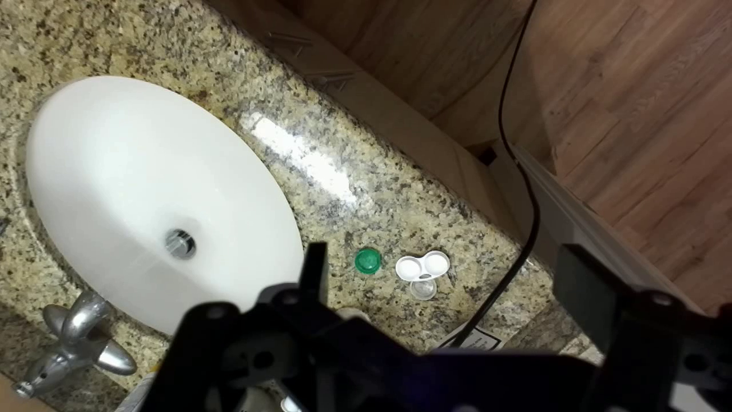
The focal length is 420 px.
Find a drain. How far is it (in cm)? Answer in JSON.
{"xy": [180, 243], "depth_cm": 54.5}
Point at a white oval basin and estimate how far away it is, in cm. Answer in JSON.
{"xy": [143, 149], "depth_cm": 51.9}
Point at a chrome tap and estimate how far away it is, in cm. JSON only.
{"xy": [79, 337], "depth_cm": 56.4}
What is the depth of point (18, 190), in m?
0.565
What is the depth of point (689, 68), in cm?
110.3
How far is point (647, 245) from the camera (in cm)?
127.9
